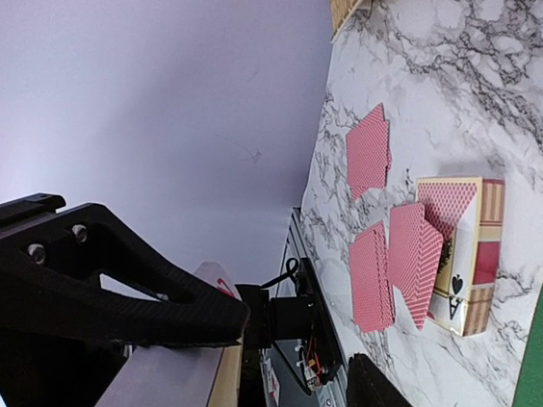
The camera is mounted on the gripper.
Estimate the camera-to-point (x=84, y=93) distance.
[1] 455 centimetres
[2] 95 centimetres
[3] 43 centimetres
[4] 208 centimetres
[3]
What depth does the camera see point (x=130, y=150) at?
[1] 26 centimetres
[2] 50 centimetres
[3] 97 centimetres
[2]
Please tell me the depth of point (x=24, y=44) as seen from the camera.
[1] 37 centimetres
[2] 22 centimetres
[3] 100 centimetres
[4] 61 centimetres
[1]
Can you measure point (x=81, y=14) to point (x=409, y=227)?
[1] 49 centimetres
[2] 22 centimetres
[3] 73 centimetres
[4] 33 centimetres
[1]
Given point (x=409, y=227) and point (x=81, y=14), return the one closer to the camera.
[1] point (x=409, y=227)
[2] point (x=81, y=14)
[1]
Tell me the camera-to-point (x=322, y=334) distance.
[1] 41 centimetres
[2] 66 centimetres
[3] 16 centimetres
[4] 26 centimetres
[1]
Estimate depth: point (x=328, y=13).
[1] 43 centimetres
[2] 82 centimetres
[1]
